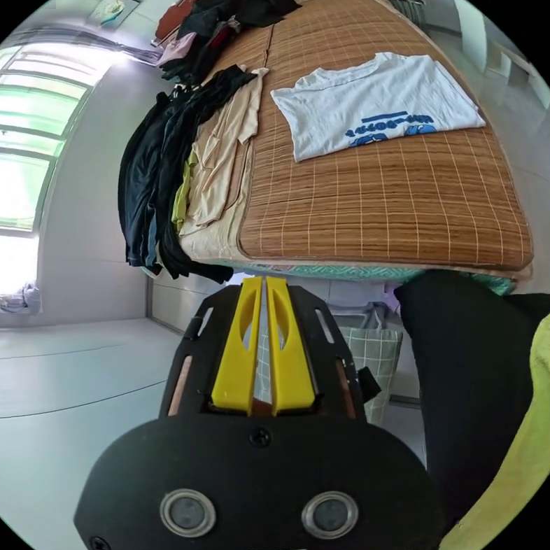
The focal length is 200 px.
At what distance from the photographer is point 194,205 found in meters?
0.722

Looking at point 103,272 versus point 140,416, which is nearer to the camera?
point 140,416

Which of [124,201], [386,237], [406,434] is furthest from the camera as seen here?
[124,201]

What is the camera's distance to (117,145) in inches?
49.47

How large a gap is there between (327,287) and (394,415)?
75.4cm

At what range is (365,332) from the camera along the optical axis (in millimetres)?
466

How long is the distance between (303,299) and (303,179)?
0.512 m

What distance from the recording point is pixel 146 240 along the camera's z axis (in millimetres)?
795

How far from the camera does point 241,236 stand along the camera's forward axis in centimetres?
57.6

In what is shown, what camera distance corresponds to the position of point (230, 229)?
1.983ft

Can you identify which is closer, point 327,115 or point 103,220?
point 327,115

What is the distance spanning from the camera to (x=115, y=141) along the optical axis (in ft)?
4.042

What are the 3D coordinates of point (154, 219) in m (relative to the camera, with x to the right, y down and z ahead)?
(-0.534, -0.257, 0.769)

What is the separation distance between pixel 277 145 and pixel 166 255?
0.641m

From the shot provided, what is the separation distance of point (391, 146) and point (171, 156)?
32.35 inches

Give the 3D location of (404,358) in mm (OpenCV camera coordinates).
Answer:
(669, 414, 834)

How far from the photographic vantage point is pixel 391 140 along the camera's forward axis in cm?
41.1

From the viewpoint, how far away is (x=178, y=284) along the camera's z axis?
5.755 feet

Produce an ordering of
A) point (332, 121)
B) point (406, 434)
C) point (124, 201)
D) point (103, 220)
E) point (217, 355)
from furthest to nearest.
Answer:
point (103, 220) > point (124, 201) > point (406, 434) > point (332, 121) > point (217, 355)

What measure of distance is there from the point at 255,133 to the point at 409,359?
1220mm

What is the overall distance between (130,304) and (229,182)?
1.840 m

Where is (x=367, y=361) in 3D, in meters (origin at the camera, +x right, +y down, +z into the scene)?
(0.241, 0.217, 0.446)

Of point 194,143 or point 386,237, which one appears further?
point 194,143
